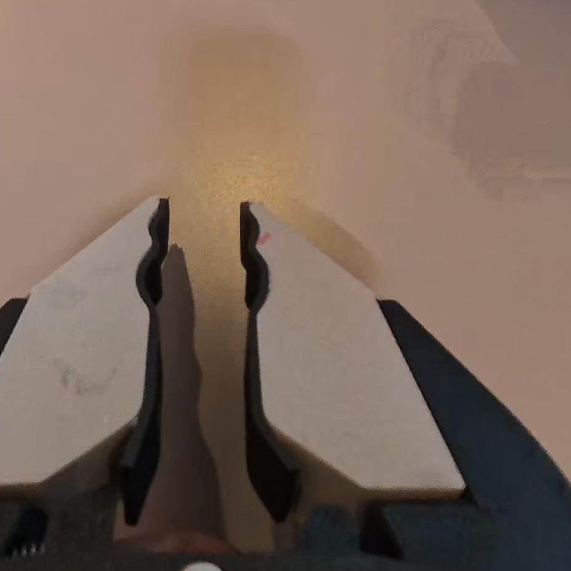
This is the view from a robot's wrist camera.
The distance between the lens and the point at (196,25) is 18.5 cm.
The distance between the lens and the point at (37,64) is 18.0 cm.
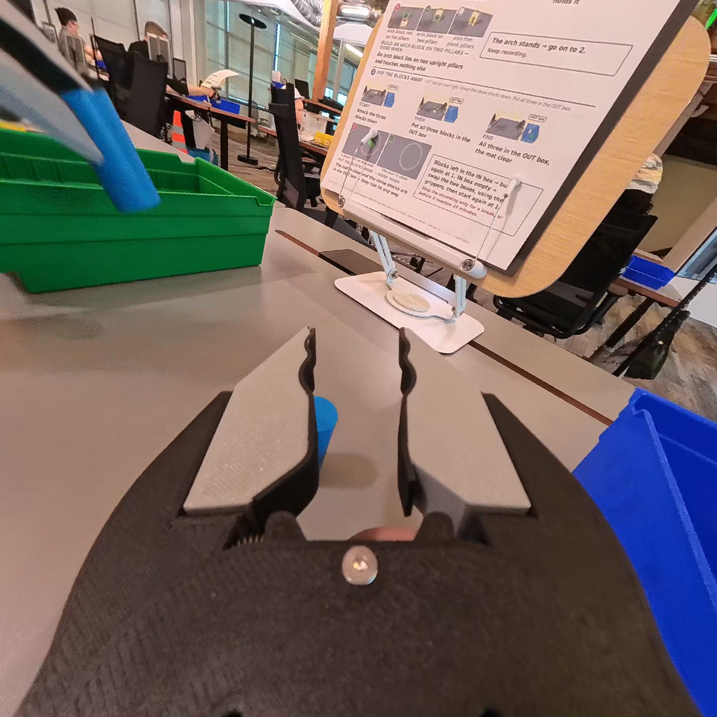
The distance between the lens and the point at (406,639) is 4.2 cm.
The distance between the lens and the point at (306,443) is 7.6 cm.
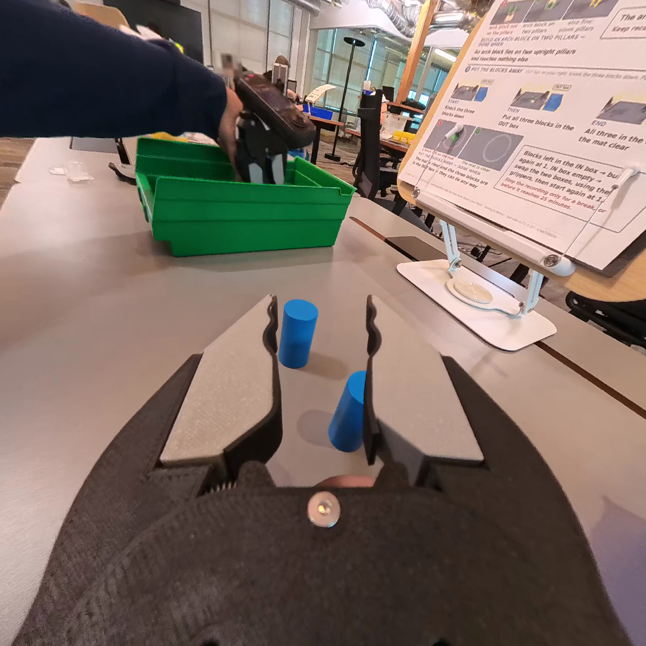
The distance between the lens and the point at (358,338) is 31.2 cm.
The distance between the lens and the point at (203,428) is 6.8 cm.
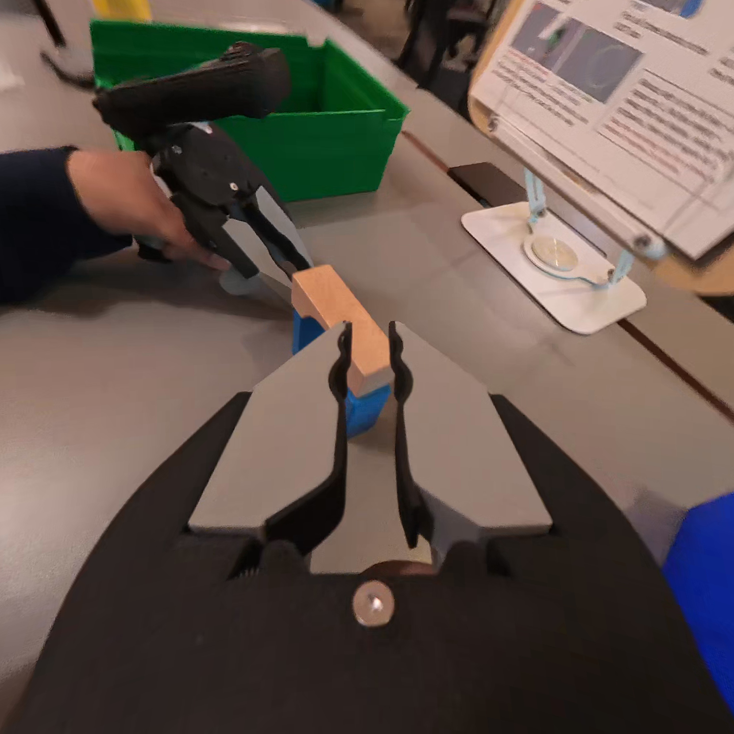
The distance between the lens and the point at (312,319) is 25.8 cm.
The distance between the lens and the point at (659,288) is 48.1 cm.
